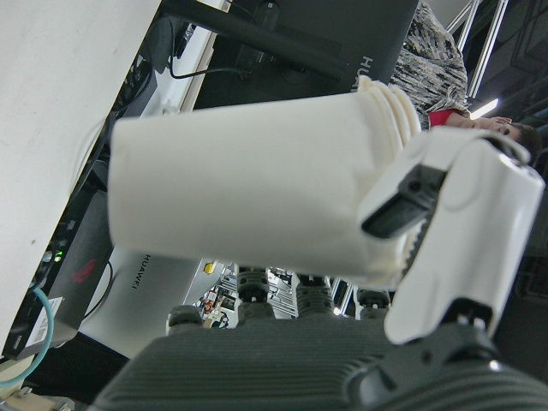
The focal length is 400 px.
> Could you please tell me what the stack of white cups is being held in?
In the robotic hand.
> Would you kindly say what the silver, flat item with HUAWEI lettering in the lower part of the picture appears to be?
It appears to be a silver laptop or a similar computer device.
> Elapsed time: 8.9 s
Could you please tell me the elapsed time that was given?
The elapsed time given is 8.9 s.
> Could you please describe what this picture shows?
A dark robotic hand with a white thumb-like part holds a stack of white cups in a cluttered workspace, with computer equipment and a person in the background.
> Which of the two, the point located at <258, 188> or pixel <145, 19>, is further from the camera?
Of the pair the point located at <258, 188> and pixel <145, 19>, the one farther out is pixel <145, 19>.
